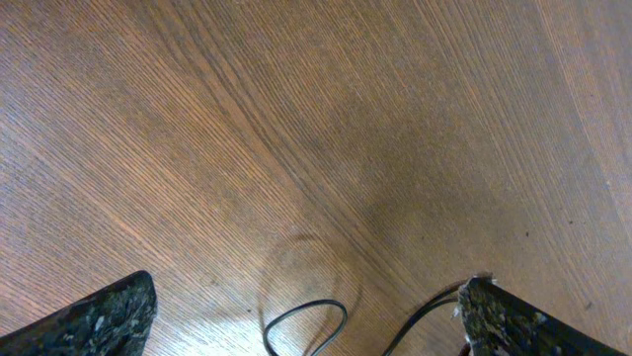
From where this photo was taken, how far away is the spot at (213,275) (centimetres)? A rough figure will do. Digits only.
Answer: 24
Is the spot at (174,205) at less than 30 cm from the camera? Write 1 for yes and 0 for no.
Answer: 1
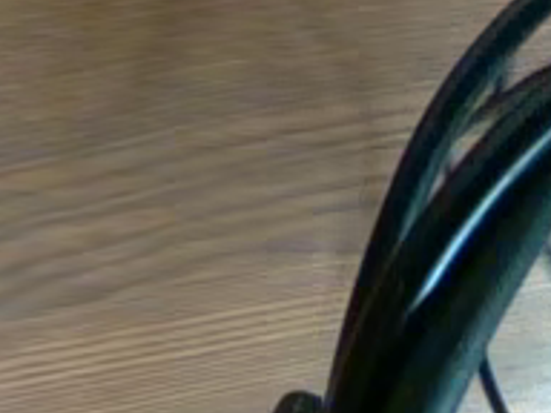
From where this photo was taken, how far away is the spot at (322,365) (centimetres)? A rough figure will do. Digits only.
Answer: 26
Is the spot at (53,322) at less than 12 cm from the camera? Write 1 for yes and 0 for no.
Answer: 0
